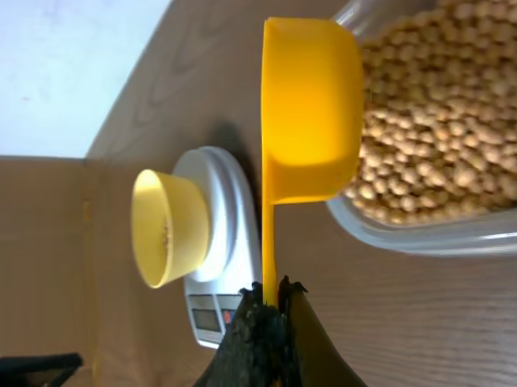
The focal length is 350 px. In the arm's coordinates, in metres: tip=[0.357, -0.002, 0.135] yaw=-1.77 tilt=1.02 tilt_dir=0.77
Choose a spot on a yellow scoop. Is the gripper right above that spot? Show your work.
Yellow scoop: pixel (311, 63)
Where the gripper would land: (489, 270)
Error right in the picture ≈ 0.008 m (measured parallel to the ground, though from here the point appears left of the landing spot)
Error up in the picture ≈ 0.072 m
Picture right, in the arm's axes = (cos(yaw), sin(yaw)) = (cos(-1.77), sin(-1.77)) = (-0.198, -0.980)
Picture up, in the arm's axes = (-sin(yaw), cos(yaw)) = (0.980, -0.198)
Move = error right × picture right + error up × picture up = 0.008 × (-0.198, -0.980) + 0.072 × (0.980, -0.198) = (0.069, -0.022) m
Goal = tip + move = (0.357, -0.002) + (0.069, -0.022) = (0.426, -0.024) m
Length of the move = √(0.069² + (-0.022)²) = 0.072 m
Lined up (within 0.02 m)? 0.072 ≥ 0.02, so no
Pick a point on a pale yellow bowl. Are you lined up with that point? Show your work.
Pale yellow bowl: pixel (171, 226)
Where the gripper would land: (489, 270)
Error right in the picture ≈ -0.218 m
Error up in the picture ≈ 0.019 m
Picture right, in the arm's axes = (cos(yaw), sin(yaw)) = (cos(-1.77), sin(-1.77)) = (-0.198, -0.980)
Picture up, in the arm's axes = (-sin(yaw), cos(yaw)) = (0.980, -0.198)
Move = error right × picture right + error up × picture up = -0.218 × (-0.198, -0.980) + 0.019 × (0.980, -0.198) = (0.062, 0.210) m
Goal = tip + move = (0.357, -0.002) + (0.062, 0.210) = (0.419, 0.208) m
Length of the move = √(0.062² + 0.210²) = 0.219 m
Lined up (within 0.02 m)? 0.219 ≥ 0.02, so no
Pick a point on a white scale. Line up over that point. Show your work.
White scale: pixel (228, 271)
Where the gripper would land: (489, 270)
Error right in the picture ≈ -0.225 m
Error up in the picture ≈ -0.026 m
Picture right, in the arm's axes = (cos(yaw), sin(yaw)) = (cos(-1.77), sin(-1.77)) = (-0.198, -0.980)
Picture up, in the arm's axes = (-sin(yaw), cos(yaw)) = (0.980, -0.198)
Move = error right × picture right + error up × picture up = -0.225 × (-0.198, -0.980) + (-0.026) × (0.980, -0.198) = (0.019, 0.226) m
Goal = tip + move = (0.357, -0.002) + (0.019, 0.226) = (0.376, 0.224) m
Length of the move = √(0.019² + 0.226²) = 0.227 m
Lined up before moving (within 0.02 m)? 0.227 ≥ 0.02, so no
